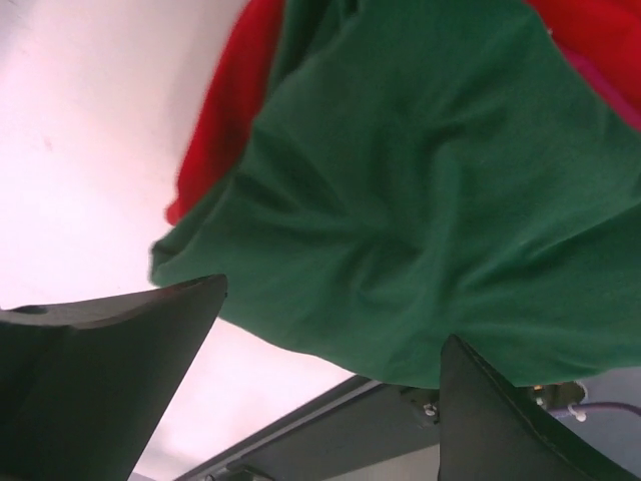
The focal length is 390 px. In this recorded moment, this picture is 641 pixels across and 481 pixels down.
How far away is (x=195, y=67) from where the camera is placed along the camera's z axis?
20.5cm

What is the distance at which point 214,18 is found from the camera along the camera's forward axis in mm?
189

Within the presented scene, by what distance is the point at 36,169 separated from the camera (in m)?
0.244

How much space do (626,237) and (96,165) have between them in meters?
0.298

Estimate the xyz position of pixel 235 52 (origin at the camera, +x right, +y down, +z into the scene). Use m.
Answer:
(-0.037, -0.084, 0.169)

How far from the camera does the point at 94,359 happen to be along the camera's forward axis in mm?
80

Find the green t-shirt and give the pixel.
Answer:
(421, 200)

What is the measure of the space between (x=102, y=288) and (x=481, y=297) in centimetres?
29.7

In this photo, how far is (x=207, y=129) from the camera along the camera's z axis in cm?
19.2

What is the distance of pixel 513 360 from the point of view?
246mm

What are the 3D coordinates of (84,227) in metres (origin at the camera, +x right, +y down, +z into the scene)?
(-0.172, -0.013, 0.281)

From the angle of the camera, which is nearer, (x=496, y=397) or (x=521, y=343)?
(x=496, y=397)

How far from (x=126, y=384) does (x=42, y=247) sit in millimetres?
259

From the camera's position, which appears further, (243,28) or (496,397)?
(243,28)

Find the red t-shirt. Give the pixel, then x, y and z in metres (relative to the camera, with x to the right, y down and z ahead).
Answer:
(228, 114), at (-0.044, -0.063, 0.187)

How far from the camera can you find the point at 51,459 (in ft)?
0.243

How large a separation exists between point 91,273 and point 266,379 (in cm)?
23.5

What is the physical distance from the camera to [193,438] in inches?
23.29

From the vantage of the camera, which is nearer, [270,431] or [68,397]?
[68,397]
